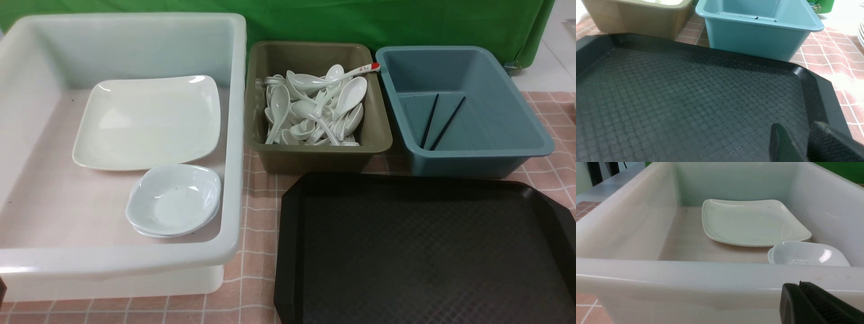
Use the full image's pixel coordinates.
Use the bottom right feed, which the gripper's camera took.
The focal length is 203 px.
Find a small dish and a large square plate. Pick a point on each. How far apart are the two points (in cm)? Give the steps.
Small dish: at (807, 254), depth ≈ 38.6 cm
Large square plate: at (751, 222), depth ≈ 52.9 cm
Gap across the image ≈ 11.4 cm
Depth gap = 52.9 - 38.6 = 14.3 cm
Total distance = √(gap across the image² + depth gap²) = √(11.4² + 14.3²) = 18.3 cm
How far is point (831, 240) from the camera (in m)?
0.39
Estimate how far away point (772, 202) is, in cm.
58.7
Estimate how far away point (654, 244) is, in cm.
36.9
